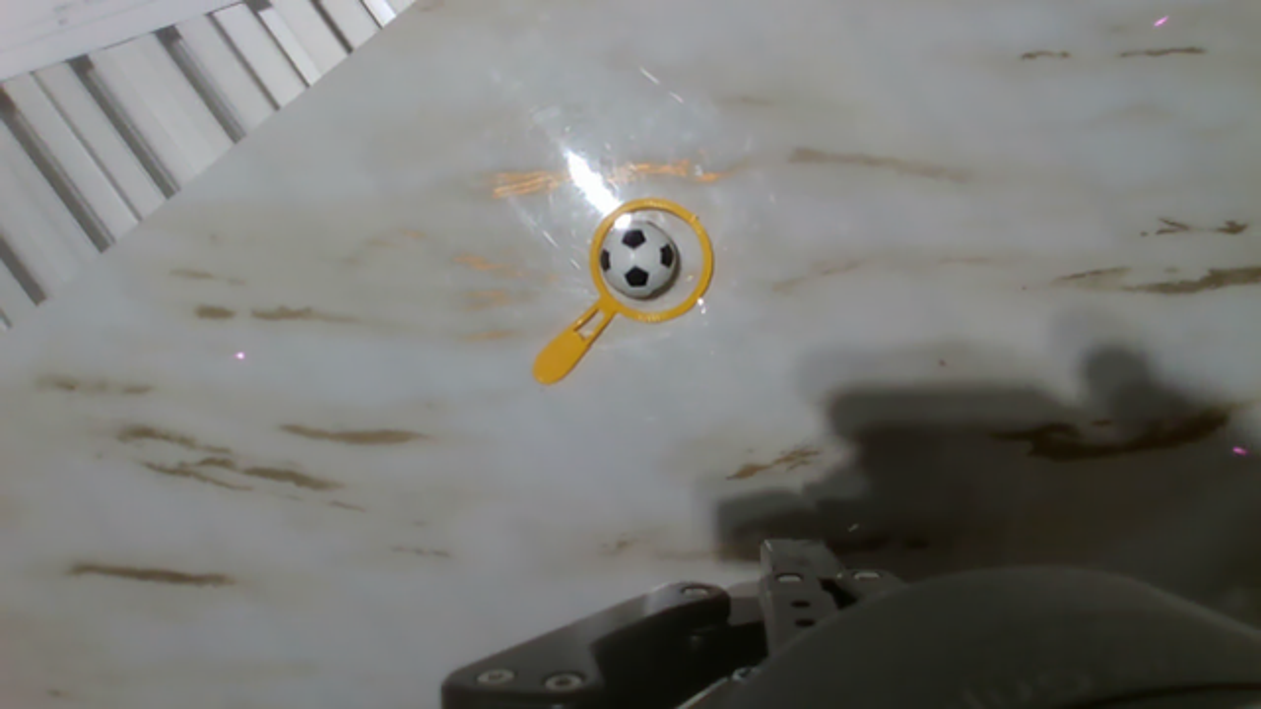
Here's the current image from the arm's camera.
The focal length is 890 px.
With the origin at the small black-and-white ball at (x=637, y=255) and x increasing to the left in the image, is the marble slab at (x=318, y=509)'s x coordinate negative or positive?
A. negative B. positive
Answer:
B.
Packing a shelf left to right in the order shown in the photo, does the small black-and-white ball at (x=637, y=255) go in before or after the marble slab at (x=318, y=509)?
A. before B. after
Answer:
B.
Suppose the image is rotated 180 degrees. Which of the marble slab at (x=318, y=509) or the small black-and-white ball at (x=637, y=255) would end up nearer the bottom edge?
A. the marble slab B. the small black-and-white ball
Answer:
B.
If the photo were a map with north at the top, would the small black-and-white ball at (x=637, y=255) be north of the marble slab at (x=318, y=509)?
A. yes B. no
Answer:
A.
